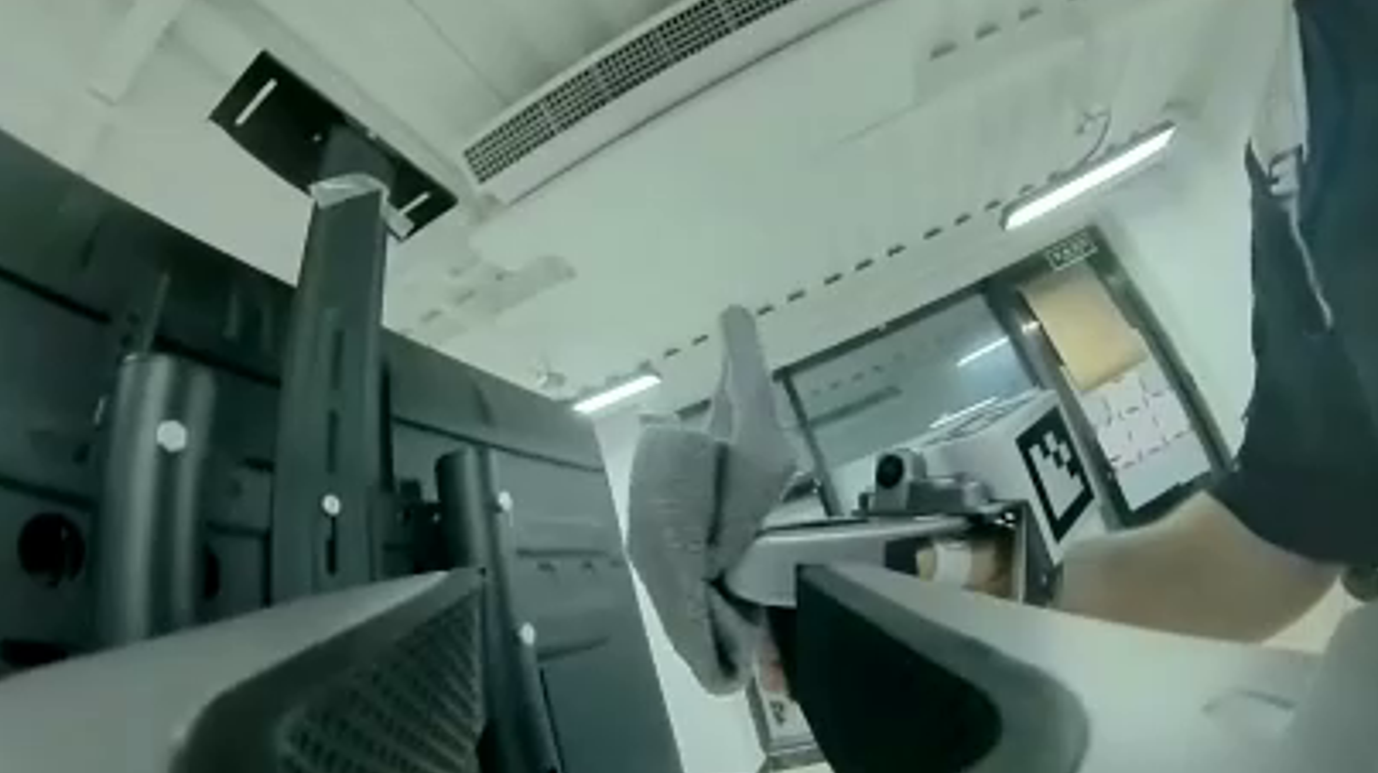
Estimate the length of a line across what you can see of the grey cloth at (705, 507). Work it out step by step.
True span ≈ 12.4 cm
Opposite edges: (678, 650), (744, 311)
Span in pixels = √((744 − 678)² + (650 − 311)²) = 345 px
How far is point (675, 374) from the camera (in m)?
3.946
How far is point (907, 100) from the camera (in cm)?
167.1
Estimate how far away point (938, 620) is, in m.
0.059
